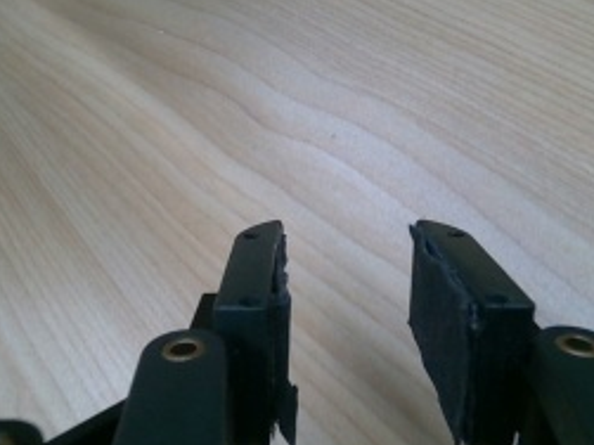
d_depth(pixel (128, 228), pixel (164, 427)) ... 0.113 m.
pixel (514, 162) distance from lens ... 0.153 m.
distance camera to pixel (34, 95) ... 0.206 m.
